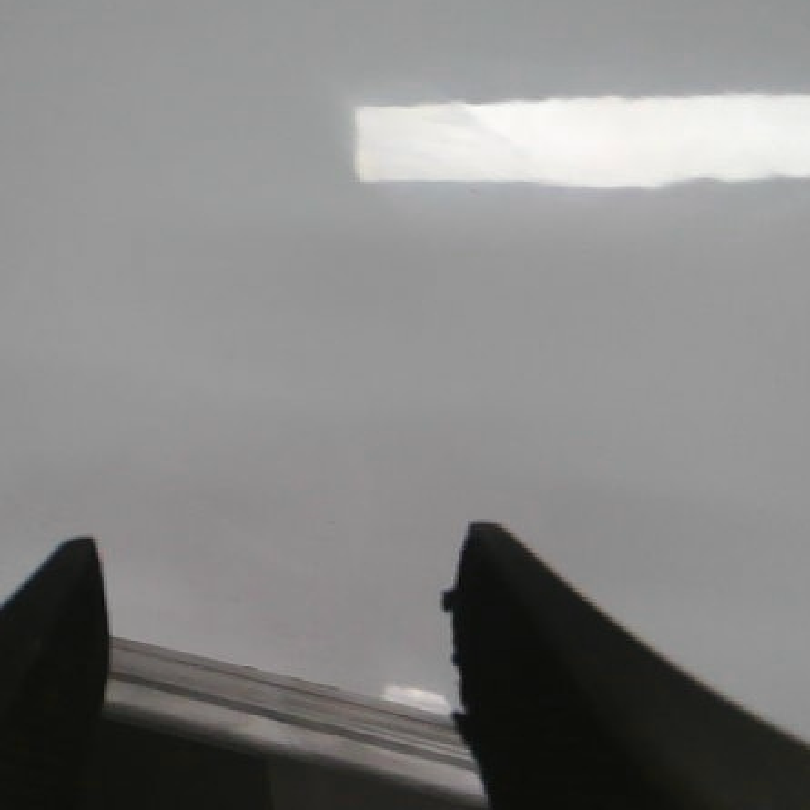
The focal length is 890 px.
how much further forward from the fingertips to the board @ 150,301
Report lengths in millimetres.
182
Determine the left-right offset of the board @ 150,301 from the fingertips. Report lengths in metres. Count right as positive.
-0.04
